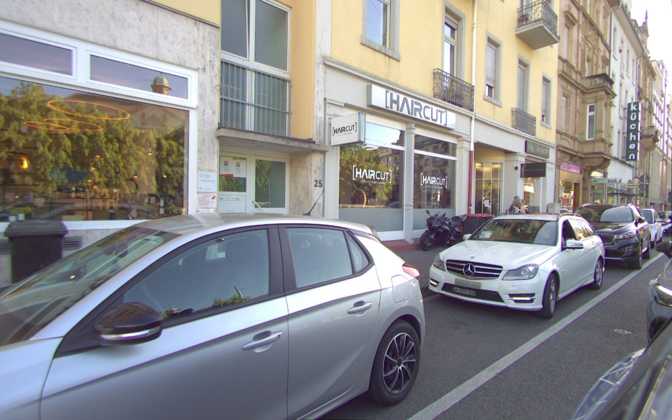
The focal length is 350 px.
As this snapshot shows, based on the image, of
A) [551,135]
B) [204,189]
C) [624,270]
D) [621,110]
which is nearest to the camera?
[204,189]

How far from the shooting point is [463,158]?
12.0m

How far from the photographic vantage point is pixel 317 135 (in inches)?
305

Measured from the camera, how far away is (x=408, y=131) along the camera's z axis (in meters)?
10.2

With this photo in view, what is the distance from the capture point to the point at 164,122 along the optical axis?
7774mm

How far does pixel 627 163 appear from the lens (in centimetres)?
3002

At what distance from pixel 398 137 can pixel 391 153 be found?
19.2 inches

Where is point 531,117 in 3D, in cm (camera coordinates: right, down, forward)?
(897, -381, 1556)

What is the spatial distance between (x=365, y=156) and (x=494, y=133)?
5.49 meters

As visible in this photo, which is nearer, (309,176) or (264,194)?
(309,176)

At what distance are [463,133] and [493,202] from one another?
21.8 feet

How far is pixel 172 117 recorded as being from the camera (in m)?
7.33

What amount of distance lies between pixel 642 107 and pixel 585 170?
72.4ft

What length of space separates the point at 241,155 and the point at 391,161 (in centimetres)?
464

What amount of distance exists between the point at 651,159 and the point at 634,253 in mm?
43082

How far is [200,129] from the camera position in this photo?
6049 mm

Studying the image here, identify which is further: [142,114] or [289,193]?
[142,114]

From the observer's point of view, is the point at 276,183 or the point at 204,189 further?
the point at 276,183

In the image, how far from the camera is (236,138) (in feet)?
21.9

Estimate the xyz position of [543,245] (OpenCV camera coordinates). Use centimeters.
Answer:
(322, 58, 527)

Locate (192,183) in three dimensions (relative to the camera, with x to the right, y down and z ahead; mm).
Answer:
(-2397, -365, 6004)

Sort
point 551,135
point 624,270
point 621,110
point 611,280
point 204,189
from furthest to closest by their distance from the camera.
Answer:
point 621,110 > point 551,135 > point 624,270 > point 611,280 > point 204,189

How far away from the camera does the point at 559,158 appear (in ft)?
59.6
